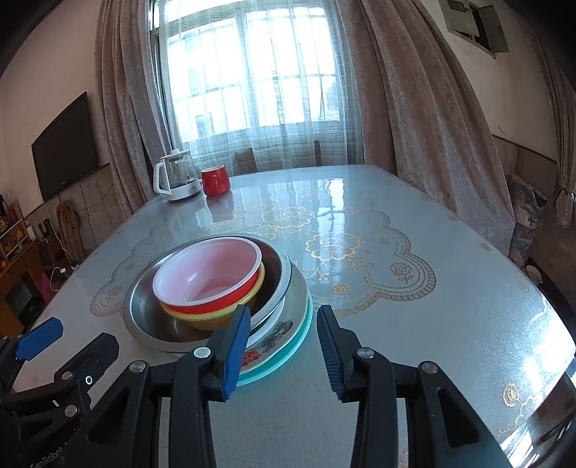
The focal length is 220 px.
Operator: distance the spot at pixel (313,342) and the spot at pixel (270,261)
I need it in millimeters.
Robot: 97 millimetres
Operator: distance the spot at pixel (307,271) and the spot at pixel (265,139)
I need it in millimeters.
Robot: 971 millimetres
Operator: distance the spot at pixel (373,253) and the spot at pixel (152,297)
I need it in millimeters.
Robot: 318 millimetres
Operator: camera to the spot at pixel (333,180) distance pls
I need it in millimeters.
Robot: 680 millimetres
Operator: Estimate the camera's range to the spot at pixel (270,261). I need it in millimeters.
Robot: 237 millimetres
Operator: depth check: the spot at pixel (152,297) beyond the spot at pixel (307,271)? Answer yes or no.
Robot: no
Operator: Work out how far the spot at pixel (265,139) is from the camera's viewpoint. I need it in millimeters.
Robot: 1051 millimetres
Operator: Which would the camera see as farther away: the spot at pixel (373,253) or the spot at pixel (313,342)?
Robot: the spot at pixel (373,253)
